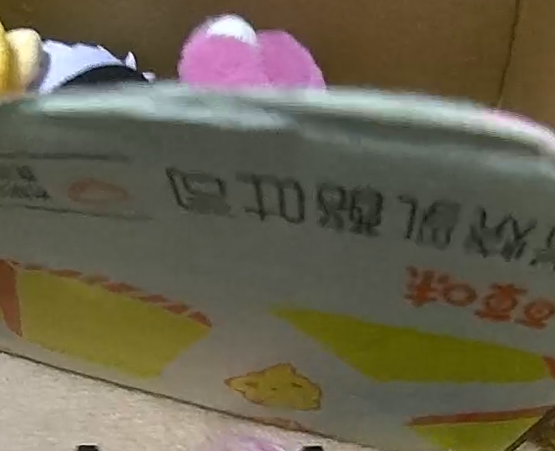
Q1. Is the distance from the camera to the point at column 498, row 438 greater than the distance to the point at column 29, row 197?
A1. Yes.

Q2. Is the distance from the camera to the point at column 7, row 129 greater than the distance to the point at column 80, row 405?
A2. No.

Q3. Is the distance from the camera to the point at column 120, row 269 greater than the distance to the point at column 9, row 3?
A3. No.

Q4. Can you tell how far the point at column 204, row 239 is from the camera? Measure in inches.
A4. It's roughly 3.0 inches from the lens.

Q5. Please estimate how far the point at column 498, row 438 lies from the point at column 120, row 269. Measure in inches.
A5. About 3.7 inches, straight-line.

